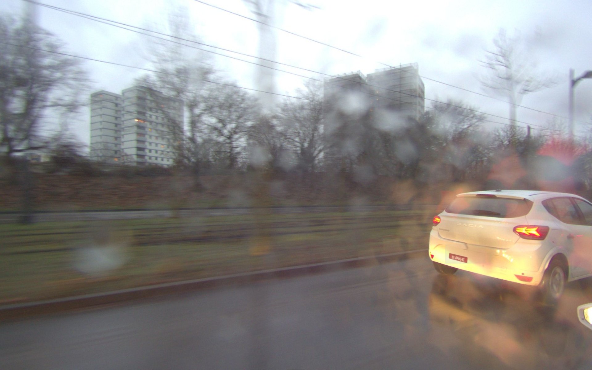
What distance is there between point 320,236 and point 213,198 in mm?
18706

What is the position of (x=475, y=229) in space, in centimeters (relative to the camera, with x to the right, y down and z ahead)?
(231, 53, 397)

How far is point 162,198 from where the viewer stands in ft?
75.5

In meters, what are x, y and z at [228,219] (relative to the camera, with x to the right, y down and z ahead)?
(-2.84, 1.25, 12.33)

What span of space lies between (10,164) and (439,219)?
84.9 feet

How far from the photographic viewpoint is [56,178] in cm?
2148

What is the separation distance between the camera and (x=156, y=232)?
27.7 feet

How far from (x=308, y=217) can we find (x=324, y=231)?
3.89 metres

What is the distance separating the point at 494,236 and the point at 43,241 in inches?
344

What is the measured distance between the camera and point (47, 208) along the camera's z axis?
1775 centimetres

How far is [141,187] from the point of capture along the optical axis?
23.3 meters

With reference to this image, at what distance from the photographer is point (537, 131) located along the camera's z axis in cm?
3525

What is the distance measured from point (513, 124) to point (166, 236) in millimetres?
12447

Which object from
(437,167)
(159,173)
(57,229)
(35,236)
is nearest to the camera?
(35,236)

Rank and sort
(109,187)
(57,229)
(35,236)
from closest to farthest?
(35,236) → (57,229) → (109,187)

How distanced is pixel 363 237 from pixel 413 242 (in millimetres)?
3289

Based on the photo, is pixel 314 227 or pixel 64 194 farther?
pixel 64 194

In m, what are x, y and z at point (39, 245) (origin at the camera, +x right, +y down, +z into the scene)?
(-5.43, 1.17, 6.36)

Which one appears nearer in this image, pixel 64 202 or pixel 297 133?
pixel 64 202

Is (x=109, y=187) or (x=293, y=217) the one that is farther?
(x=109, y=187)

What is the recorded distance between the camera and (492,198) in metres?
4.09

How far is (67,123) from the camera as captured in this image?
2415 cm

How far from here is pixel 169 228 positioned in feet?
30.4
